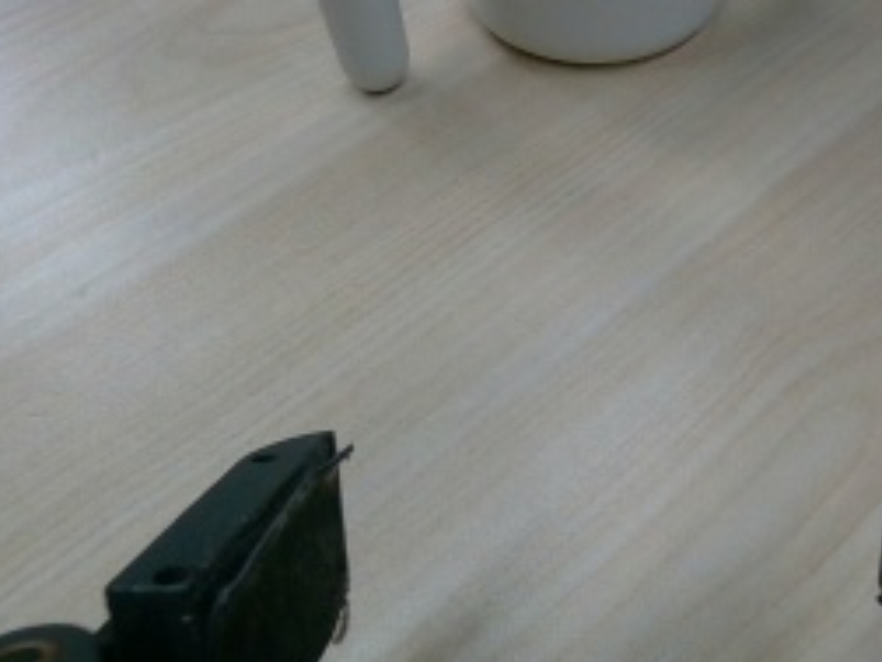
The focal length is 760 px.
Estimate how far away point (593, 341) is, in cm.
15.2
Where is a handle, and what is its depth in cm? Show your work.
Location: (365, 43)
Edges: (334, 47), (407, 47)
Apparent span = 407 - 334 = 73 px
True span ~ 1.7 cm
Distance from the camera = focal length * true span / apparent span = 760 * 1.7 / 73 = 17.7 cm
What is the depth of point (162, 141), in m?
0.19
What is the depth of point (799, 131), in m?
0.18
